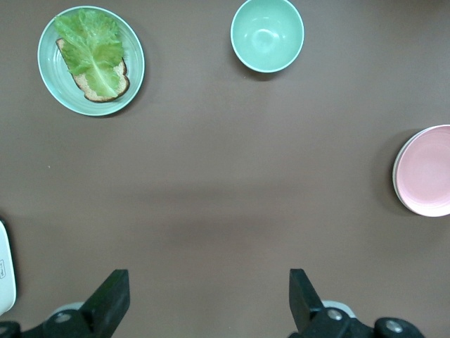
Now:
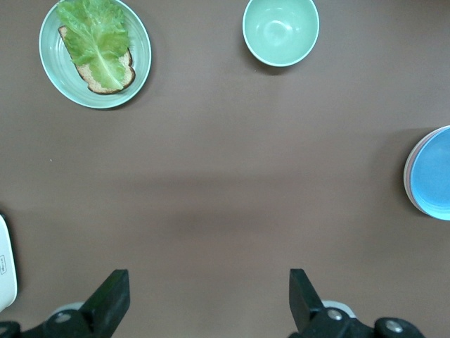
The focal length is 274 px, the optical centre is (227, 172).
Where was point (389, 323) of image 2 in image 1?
on the gripper
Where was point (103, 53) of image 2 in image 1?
[99, 63]
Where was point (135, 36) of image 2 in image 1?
[129, 47]
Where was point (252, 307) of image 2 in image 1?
[248, 309]
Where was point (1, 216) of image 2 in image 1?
[1, 222]
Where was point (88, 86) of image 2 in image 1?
[85, 95]
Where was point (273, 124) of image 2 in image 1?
[263, 128]
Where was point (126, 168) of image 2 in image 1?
[121, 173]
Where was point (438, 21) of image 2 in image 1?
[419, 27]
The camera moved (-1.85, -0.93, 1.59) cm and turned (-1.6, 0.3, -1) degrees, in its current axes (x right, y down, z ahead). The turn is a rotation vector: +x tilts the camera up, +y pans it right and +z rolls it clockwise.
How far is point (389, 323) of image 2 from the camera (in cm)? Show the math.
Same point in image 1: it moves with the camera, so can't triangulate
Depth ≈ 9.7 cm
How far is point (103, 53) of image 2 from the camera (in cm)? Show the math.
Same point in image 1: (99, 63)
Lens distortion: small
Corrected for the turn = (99, 63) rotated by (1.6, -0.3, 1) degrees = (98, 51)
Shift in x = 98 - 103 = -5 px, too small to triangulate
Depth ≈ 48.7 cm
